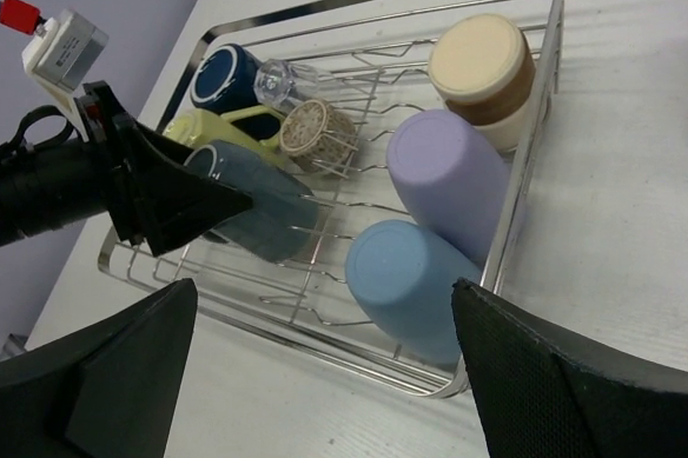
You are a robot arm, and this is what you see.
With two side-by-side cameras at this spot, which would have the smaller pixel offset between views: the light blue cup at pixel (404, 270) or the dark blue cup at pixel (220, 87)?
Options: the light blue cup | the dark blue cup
the dark blue cup
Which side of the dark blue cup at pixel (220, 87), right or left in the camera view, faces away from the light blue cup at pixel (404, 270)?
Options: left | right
left
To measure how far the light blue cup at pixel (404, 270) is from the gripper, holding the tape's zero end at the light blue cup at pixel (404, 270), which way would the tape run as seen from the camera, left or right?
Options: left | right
left
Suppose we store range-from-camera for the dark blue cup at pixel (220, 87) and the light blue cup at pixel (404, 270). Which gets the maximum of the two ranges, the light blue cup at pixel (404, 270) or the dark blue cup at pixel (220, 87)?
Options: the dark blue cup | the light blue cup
the dark blue cup
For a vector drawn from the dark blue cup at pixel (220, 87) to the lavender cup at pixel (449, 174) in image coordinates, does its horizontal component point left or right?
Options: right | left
right
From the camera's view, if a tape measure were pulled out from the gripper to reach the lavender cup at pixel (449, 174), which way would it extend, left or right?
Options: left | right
right
